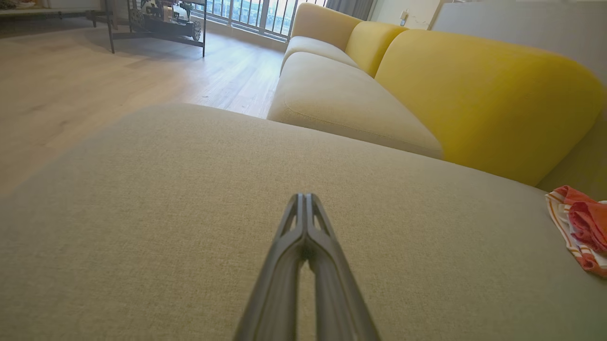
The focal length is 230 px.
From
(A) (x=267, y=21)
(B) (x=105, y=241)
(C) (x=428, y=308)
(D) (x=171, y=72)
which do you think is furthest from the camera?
(A) (x=267, y=21)

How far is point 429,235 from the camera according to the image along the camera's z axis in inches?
11.09

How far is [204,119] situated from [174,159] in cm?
13.4

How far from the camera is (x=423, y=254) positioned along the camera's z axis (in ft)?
0.838

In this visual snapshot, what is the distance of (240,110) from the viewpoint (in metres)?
1.384

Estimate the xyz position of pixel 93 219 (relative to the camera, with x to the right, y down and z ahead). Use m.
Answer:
(-0.183, 0.034, 0.195)

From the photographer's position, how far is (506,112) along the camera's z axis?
625 mm

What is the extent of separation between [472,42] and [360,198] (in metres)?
0.915

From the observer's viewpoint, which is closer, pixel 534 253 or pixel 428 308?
pixel 428 308

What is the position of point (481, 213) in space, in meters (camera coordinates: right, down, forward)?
(0.275, 0.051, 0.352)

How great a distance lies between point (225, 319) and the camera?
16.3 cm

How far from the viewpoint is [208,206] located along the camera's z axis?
0.233 meters

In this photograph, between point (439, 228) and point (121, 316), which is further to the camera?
point (439, 228)

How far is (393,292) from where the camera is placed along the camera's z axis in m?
0.212

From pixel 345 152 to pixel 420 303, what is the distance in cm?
26.3

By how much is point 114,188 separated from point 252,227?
146mm

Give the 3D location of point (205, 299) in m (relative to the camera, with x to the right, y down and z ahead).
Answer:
(-0.073, 0.088, 0.170)

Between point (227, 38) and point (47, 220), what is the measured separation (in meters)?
3.620

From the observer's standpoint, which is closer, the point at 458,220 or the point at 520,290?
the point at 520,290

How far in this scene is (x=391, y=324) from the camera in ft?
0.628

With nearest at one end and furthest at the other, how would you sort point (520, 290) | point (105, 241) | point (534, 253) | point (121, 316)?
point (121, 316) < point (105, 241) < point (520, 290) < point (534, 253)

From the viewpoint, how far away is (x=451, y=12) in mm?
1418

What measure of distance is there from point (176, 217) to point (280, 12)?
3.970 metres
